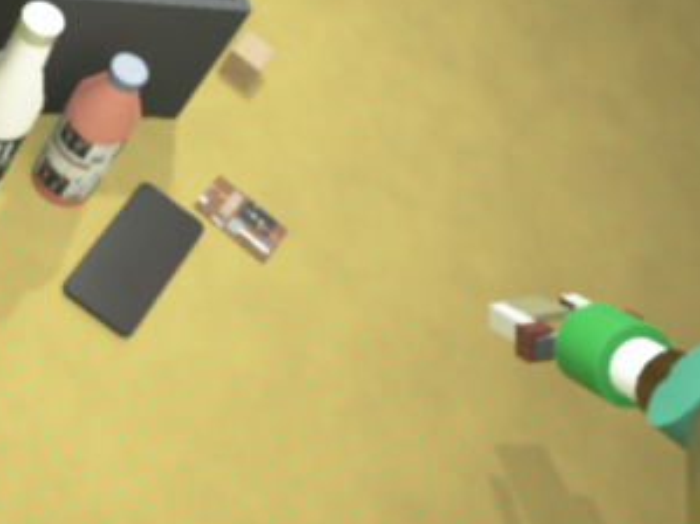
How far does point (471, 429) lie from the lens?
1213 mm

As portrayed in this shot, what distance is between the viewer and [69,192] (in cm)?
107.9

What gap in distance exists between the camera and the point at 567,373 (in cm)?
105.6

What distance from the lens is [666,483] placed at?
1305mm

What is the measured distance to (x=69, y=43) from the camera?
1.050 meters

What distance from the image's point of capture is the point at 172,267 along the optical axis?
43.97 inches

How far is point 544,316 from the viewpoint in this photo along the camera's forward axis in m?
1.136

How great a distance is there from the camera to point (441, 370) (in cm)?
123.0
